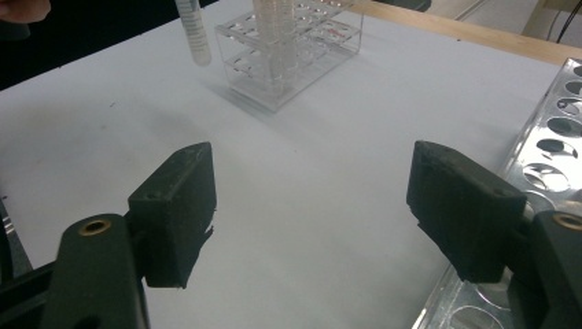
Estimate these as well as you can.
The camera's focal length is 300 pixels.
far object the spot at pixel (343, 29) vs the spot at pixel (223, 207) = spot at pixel (343, 29)
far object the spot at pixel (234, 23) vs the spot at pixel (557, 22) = spot at pixel (557, 22)
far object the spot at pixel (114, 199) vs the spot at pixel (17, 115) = spot at pixel (17, 115)
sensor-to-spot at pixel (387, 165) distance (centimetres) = 25.9
